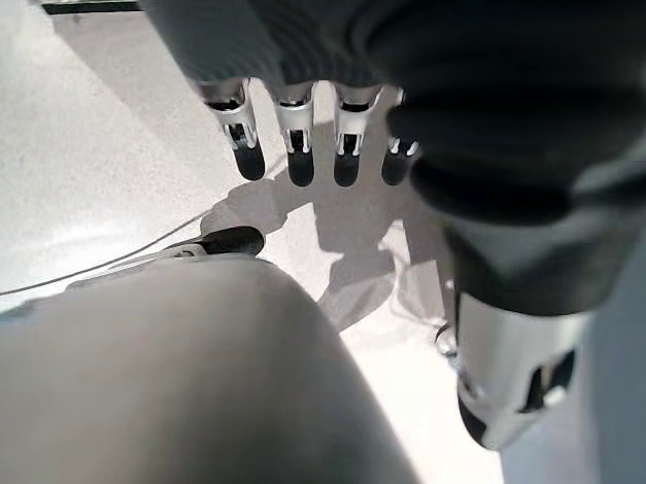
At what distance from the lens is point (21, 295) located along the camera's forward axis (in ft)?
1.800

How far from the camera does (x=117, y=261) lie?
598 millimetres

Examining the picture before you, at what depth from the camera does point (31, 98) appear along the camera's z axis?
1.871ft

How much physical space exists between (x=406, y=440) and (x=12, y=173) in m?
1.007

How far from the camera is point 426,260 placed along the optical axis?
31.34 inches

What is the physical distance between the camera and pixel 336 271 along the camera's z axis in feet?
2.413

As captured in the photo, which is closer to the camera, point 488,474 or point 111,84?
point 111,84

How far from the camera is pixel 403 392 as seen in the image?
2.560 feet

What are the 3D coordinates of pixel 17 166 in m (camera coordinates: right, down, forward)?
(-0.534, -0.130, 0.556)

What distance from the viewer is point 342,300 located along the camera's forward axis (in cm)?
74.0

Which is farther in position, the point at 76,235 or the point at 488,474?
the point at 488,474

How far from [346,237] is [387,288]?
0.545ft

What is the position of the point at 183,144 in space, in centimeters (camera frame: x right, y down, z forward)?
(-27.8, -19.1, 64.6)

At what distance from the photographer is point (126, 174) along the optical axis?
61.1 cm

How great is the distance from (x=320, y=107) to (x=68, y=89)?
0.475 meters

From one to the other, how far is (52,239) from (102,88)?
293 mm

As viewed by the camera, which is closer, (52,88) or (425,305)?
(52,88)

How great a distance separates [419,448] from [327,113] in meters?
0.862

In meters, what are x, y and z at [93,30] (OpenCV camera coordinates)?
(-0.420, -0.384, 0.607)

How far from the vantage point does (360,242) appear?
2.464ft

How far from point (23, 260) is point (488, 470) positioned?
1.210 m
